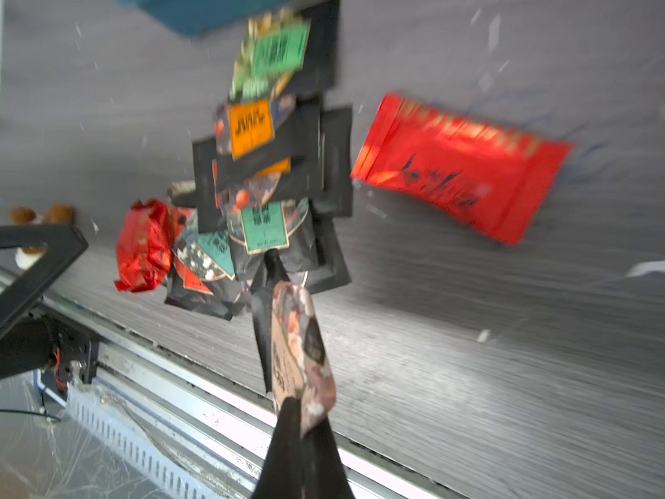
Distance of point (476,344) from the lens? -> Looks like 0.181 metres.
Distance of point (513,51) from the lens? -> Looks like 0.171 metres.
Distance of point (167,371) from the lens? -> Looks like 0.295 metres.
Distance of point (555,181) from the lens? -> Looks like 0.164 metres.
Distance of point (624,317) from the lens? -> Looks like 0.155 metres.
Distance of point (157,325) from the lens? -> Looks like 0.298 metres.
